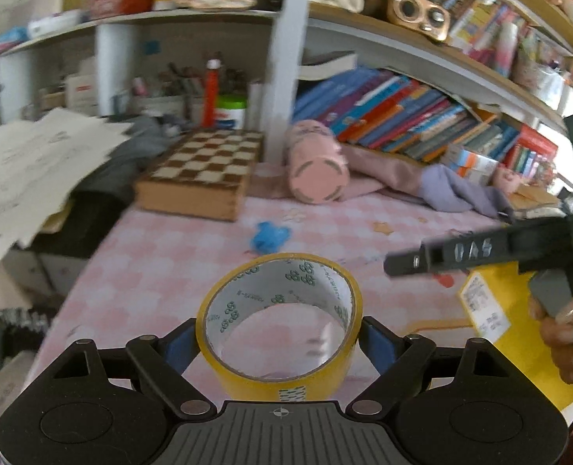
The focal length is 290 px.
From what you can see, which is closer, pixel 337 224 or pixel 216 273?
pixel 216 273

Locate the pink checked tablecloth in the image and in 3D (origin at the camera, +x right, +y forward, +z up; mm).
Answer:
(155, 271), at (-144, 298, -41)

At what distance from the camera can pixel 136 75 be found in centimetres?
65.7

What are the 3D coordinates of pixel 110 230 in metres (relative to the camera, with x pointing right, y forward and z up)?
(-0.243, 0.353, 0.006)

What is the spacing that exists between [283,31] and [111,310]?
1.622ft

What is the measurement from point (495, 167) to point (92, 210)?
87.1 centimetres

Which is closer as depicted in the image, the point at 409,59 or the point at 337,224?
the point at 337,224

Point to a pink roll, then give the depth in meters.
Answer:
(317, 169), 0.422 meters

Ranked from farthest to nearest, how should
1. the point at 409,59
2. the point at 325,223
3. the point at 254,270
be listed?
the point at 409,59
the point at 325,223
the point at 254,270

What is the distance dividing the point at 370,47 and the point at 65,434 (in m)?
0.876

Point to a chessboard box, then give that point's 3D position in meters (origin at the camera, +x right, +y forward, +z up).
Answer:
(202, 169), at (-0.121, 0.406, 0.092)

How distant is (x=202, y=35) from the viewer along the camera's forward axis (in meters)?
0.651

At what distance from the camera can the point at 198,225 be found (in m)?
0.377

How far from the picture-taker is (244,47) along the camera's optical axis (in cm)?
67.4

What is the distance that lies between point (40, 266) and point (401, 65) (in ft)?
4.511

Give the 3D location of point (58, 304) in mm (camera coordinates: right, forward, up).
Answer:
(-929, 902, -277)

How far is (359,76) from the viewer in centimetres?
55.4

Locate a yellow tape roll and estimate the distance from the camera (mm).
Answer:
(281, 384), 103 mm

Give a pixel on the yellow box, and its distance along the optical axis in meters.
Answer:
[517, 333], 0.225 meters

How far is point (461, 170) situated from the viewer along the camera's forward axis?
0.600 meters

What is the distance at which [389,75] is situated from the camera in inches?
21.69

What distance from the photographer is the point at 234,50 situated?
0.677 meters
